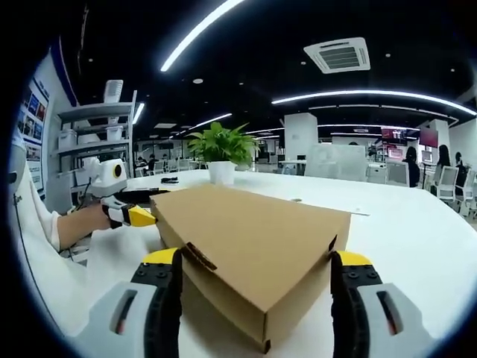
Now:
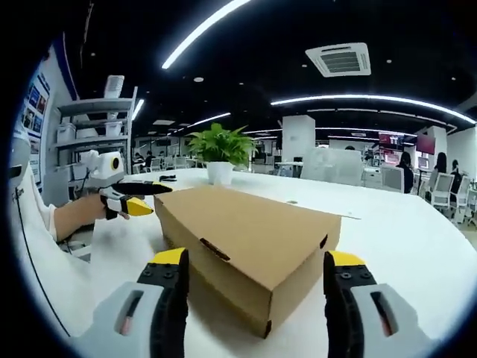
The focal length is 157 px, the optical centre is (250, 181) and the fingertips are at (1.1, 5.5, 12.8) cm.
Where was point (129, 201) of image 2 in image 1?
[131, 210]
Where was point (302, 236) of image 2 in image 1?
[308, 237]
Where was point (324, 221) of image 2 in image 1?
[333, 219]
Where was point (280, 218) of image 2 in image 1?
[284, 217]
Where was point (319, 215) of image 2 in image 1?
[327, 213]
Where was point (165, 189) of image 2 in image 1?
[162, 191]
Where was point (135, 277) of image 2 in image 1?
[129, 278]
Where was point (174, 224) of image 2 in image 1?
[165, 228]
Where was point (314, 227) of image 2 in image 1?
[322, 226]
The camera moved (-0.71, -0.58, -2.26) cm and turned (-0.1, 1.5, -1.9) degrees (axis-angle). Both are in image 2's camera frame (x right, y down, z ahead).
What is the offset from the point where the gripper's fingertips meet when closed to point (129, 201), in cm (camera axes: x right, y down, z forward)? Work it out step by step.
Match in image 1: (131, 210)
Lens distortion: too large to triangulate
Estimated depth ≈ 20.3 cm
Right of the camera ≈ -20.2 cm
Down from the camera ≈ 3.4 cm
Offset = (right, down, depth) − fingertips = (-20.2, 3.4, 20.3) − (1.1, 5.5, 12.8) = (-21.3, -2.1, 7.5) cm
Between the fingers? no
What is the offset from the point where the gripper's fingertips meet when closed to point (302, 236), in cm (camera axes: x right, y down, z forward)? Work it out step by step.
Match in image 1: (308, 237)
Lens distortion: small
With the camera's turn undone = (308, 237) rotated by (0.1, -1.5, 1.9) degrees = (301, 238)
Parallax in y = 238 − 236 = 2 px, too small to triangulate
Estimated depth ≈ 14.0 cm
Right of the camera ≈ 5.0 cm
Down from the camera ≈ 5.4 cm
Offset = (right, down, depth) − fingertips = (5.0, 5.4, 14.0) − (1.1, 5.5, 12.8) = (3.9, -0.1, 1.2) cm
Between the fingers? maybe
